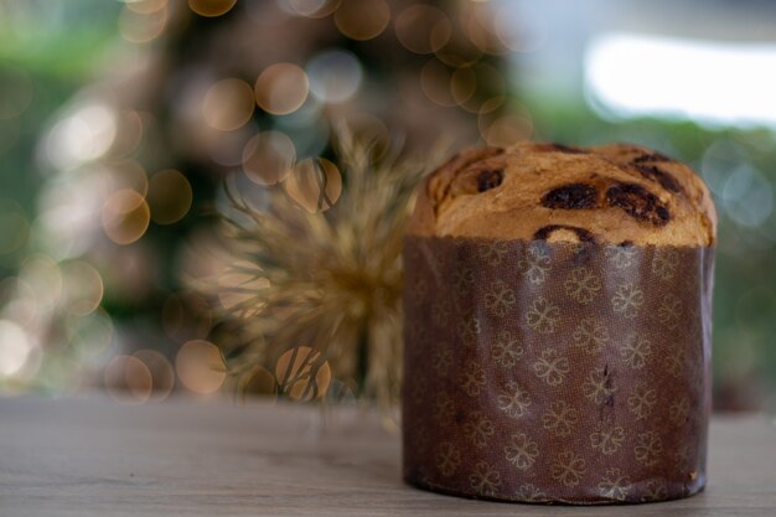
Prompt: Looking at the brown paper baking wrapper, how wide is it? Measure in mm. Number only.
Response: 159

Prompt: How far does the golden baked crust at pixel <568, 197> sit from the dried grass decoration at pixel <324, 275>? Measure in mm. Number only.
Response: 266

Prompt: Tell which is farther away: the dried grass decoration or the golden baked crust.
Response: dried grass decoration

